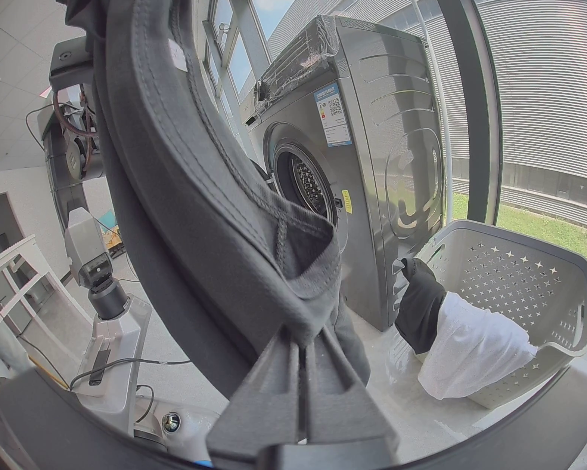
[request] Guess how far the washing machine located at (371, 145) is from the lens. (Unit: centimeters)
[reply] 32.3 cm
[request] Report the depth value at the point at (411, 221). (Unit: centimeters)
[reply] 45.6 cm
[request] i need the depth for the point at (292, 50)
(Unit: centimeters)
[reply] 28.2 cm
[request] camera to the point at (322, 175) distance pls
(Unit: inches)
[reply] 17.9 in
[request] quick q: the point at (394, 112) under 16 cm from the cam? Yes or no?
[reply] no
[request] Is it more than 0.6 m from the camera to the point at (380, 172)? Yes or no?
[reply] no
